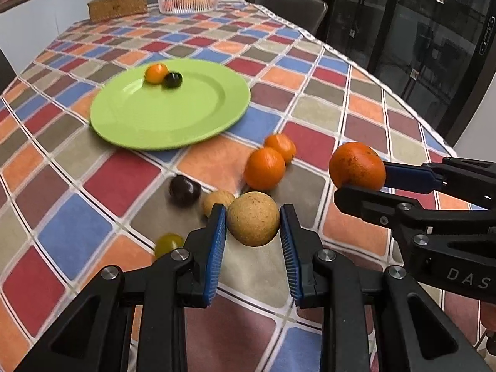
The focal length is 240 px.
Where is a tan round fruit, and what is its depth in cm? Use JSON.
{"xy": [252, 222], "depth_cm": 10.7}
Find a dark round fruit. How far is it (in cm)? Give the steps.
Pixel: (185, 190)
Opposite edges: (169, 184), (198, 199)
Size in the image = √((198 - 169)² + (199 - 184)²) = 33 px
Real size ≈ 2.7 cm
Depth = focal length × real size / size in the image = 240 × 2.7 / 33 = 19.6 cm
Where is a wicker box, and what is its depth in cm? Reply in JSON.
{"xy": [132, 2], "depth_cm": 71.6}
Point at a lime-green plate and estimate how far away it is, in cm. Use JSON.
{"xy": [134, 114], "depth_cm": 27.7}
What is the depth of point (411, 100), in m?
1.153
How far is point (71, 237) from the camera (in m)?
0.155
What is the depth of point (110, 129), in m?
0.235
